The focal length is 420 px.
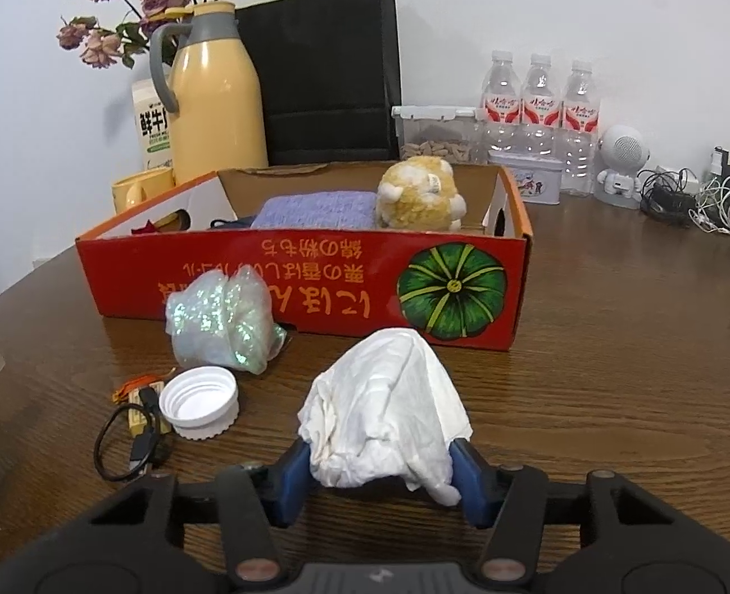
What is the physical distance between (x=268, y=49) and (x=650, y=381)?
654 millimetres

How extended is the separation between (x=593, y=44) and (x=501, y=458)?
2.206 ft

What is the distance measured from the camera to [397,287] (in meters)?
0.227

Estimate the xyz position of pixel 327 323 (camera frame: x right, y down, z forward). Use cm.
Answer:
(-2.3, 1.6, 25.1)

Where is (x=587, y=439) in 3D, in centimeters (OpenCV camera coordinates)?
(10.5, 6.4, 16.8)

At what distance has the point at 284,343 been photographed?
251 mm

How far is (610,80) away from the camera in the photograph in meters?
0.530

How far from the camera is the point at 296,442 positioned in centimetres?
12.1

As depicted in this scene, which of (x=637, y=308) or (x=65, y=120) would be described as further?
(x=65, y=120)

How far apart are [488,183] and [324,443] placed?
0.350 metres

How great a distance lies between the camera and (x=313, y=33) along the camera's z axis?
532 millimetres

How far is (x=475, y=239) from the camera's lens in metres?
0.203

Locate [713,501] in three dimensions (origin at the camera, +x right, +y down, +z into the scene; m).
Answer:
(0.157, 0.086, 0.120)

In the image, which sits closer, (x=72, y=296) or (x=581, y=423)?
(x=581, y=423)

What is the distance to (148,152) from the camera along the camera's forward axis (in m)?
0.602

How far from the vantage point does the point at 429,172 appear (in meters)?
0.268

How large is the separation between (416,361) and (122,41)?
74.3cm

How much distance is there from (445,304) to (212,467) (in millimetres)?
146

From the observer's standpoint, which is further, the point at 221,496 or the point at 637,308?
the point at 637,308

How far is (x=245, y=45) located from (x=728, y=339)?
2.381ft

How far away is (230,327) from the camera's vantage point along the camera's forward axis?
20.5 cm

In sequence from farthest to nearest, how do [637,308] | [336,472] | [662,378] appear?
[637,308] > [662,378] > [336,472]

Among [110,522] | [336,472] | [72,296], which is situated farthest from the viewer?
[72,296]
